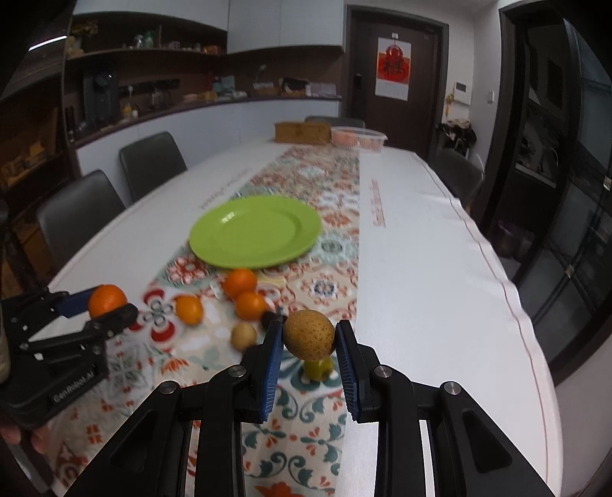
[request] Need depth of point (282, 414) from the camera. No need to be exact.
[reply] That's 0.17 m.
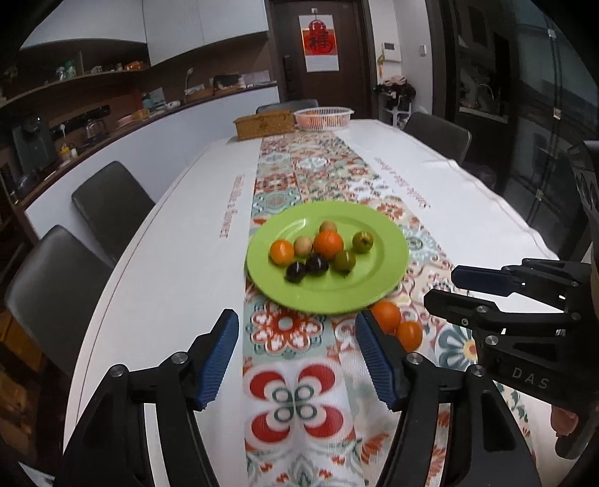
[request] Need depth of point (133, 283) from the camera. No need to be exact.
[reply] That's 0.33 m.
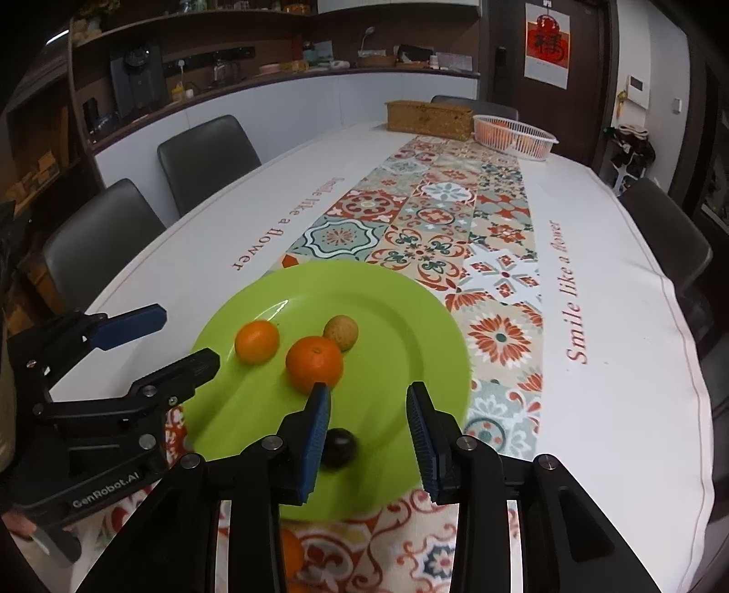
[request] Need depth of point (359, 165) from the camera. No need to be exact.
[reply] That's 0.51 m.
